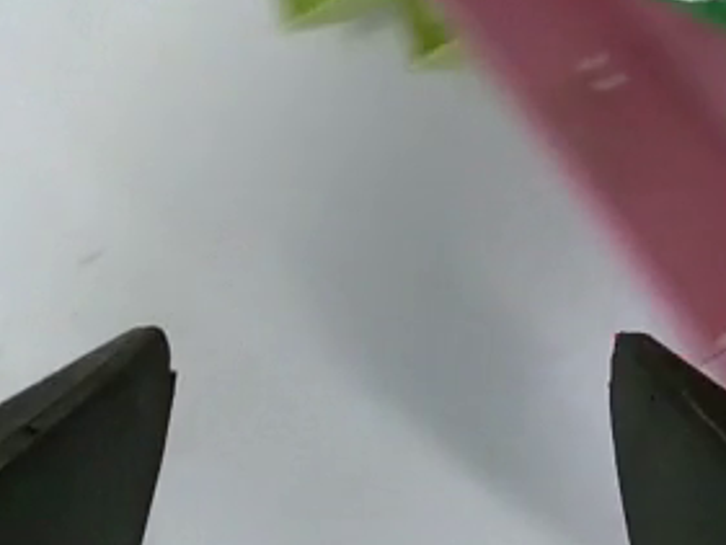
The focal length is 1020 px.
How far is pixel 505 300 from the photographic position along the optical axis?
1.013 ft

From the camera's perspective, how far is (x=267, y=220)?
38.5 centimetres

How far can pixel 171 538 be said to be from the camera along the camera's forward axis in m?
0.45

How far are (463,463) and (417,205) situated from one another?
0.08m

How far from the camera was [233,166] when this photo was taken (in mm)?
396

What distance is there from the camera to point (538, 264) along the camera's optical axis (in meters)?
0.30

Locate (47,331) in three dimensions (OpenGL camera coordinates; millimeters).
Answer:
(-156, -29, -516)

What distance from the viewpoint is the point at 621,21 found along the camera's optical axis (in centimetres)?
26.3

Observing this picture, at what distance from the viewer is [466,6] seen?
218 millimetres

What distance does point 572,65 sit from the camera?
0.23 m

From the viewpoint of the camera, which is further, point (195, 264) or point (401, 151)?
point (195, 264)

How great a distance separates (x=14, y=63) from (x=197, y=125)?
0.16 metres

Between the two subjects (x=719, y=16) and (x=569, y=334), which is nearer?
(x=719, y=16)

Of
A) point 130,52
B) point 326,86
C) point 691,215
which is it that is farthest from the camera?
point 130,52

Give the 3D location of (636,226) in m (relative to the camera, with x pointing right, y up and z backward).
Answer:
(0.054, 0.009, -0.196)

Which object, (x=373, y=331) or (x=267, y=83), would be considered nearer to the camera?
(x=373, y=331)

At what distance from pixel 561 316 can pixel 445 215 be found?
52mm

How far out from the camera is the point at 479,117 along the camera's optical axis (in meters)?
0.31

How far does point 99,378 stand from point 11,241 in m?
0.44

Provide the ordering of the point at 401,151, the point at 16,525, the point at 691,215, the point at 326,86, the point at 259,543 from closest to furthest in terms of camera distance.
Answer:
1. the point at 16,525
2. the point at 691,215
3. the point at 401,151
4. the point at 326,86
5. the point at 259,543

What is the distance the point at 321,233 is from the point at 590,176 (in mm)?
175

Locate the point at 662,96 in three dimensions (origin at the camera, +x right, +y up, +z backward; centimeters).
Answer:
(7.4, 4.4, -24.6)
